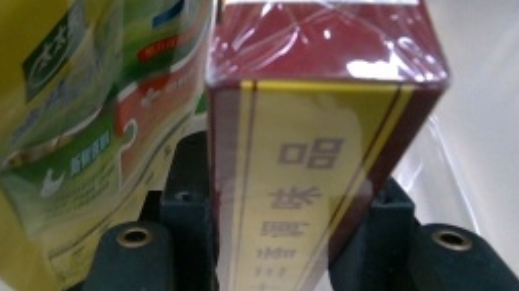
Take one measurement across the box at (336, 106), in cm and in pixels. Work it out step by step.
Real size: about 2.5 cm
Endpoints: (210, 106), (433, 106)
Size in the image = 433 - 210 = 223 px
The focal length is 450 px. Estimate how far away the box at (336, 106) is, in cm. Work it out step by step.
Distance from the camera = focal length * real size / size in the image = 450 * 2.5 / 223 = 5.0 cm
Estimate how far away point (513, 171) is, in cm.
20.4
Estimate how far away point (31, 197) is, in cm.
9.2
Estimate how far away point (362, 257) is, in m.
0.07
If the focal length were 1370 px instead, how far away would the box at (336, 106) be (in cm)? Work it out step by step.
Distance from the camera = focal length * real size / size in the image = 1370 * 2.5 / 223 = 15.4 cm
